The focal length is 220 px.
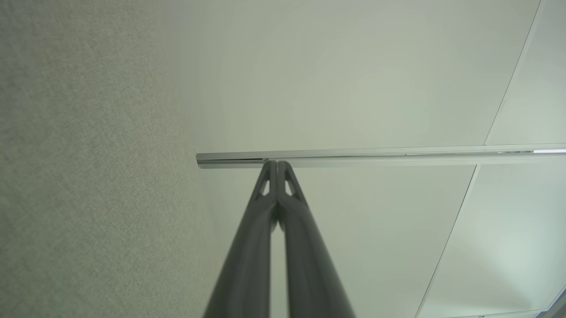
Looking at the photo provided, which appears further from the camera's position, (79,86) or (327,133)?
(327,133)

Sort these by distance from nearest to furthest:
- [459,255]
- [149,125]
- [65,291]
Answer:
1. [65,291]
2. [149,125]
3. [459,255]

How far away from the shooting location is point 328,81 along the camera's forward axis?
63.6 centimetres

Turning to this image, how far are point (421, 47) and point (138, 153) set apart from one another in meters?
0.721

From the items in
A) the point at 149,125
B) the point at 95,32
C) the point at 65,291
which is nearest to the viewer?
the point at 65,291

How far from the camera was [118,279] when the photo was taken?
0.193 metres

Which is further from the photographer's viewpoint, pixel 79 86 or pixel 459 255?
pixel 459 255

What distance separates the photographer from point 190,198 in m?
0.362

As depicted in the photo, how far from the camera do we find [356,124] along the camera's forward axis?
698mm

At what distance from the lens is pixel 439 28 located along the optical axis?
22.69 inches

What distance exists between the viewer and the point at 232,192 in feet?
2.612

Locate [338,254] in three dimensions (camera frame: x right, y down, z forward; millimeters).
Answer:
(254, 457, 967)

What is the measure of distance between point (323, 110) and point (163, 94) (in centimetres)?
48.3

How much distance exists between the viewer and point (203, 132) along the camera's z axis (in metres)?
0.694

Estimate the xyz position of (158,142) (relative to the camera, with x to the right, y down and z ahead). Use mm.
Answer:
(-156, -12, 273)

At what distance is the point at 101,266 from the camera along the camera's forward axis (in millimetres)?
177

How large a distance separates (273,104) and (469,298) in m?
1.349

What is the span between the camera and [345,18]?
0.566 meters

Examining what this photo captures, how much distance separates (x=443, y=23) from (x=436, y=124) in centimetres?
29.9

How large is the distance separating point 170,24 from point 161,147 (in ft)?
1.494

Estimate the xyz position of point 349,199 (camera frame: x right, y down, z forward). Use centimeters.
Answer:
(26.2, 18.2, 84.1)

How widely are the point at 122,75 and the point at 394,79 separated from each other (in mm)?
662
